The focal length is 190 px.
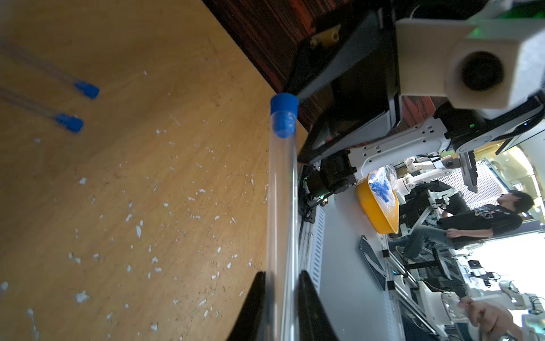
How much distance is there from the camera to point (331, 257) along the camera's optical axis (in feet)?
1.71

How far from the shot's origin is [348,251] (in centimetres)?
59.9

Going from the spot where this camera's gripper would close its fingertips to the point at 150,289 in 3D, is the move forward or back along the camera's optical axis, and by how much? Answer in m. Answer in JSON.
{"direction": "forward", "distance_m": 0.136}

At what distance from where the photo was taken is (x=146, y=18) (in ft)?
1.28

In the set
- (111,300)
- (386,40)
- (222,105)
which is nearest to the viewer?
(386,40)

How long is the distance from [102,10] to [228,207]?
38.5cm

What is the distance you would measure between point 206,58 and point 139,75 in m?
0.20

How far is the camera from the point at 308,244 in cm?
47.5

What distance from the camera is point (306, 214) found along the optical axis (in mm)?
508

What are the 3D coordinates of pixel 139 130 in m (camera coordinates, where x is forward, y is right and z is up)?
(0.294, -0.215, 0.061)

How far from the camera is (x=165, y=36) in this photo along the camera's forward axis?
410 mm

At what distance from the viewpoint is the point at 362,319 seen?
1.663 ft

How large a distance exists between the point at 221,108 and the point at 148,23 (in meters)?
0.20

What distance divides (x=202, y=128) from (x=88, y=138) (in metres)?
0.17

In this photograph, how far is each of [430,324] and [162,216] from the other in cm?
99.2

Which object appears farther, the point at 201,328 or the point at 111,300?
the point at 201,328

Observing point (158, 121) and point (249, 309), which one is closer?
point (249, 309)

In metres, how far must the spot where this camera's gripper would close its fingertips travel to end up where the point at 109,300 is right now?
0.23

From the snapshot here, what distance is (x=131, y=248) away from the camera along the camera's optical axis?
0.23 m

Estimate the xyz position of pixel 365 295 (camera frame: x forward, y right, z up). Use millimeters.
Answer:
(564, 253, -340)

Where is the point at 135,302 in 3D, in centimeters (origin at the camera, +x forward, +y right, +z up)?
(21.8, -16.5, -13.9)

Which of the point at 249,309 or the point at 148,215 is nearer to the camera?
the point at 249,309

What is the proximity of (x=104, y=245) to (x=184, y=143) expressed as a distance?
0.18 m

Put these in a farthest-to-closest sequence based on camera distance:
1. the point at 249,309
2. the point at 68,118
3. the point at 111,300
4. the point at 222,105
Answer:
the point at 222,105 > the point at 68,118 > the point at 111,300 > the point at 249,309

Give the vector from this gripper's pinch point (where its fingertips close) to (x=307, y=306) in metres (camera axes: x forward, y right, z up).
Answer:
(-0.031, 0.009, 0.008)

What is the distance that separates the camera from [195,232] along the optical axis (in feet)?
0.97

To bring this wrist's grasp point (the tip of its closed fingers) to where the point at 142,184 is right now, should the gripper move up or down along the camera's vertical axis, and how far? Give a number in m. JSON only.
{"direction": "up", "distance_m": 0.035}
